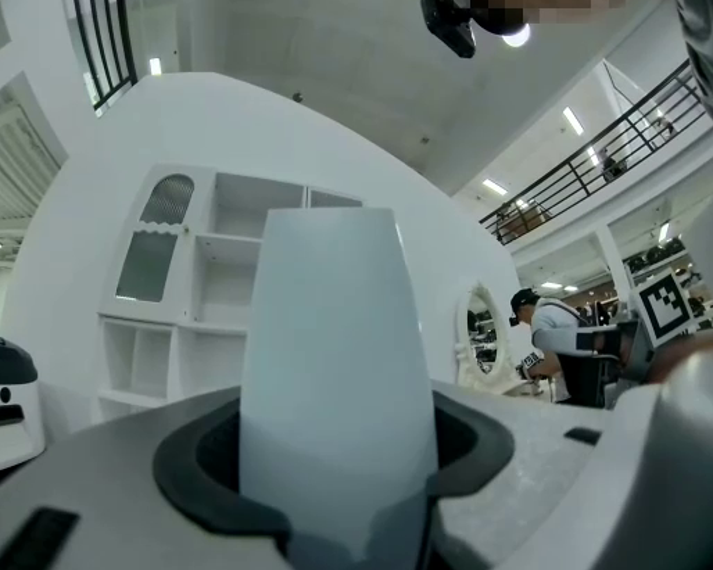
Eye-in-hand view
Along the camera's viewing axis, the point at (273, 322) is 0.09 m out.
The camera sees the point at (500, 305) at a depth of 1.66 m.
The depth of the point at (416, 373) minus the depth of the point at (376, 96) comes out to -3.44 m.
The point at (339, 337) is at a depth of 0.09 m.
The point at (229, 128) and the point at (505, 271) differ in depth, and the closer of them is the point at (229, 128).
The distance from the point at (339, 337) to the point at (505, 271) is 2.39 m.
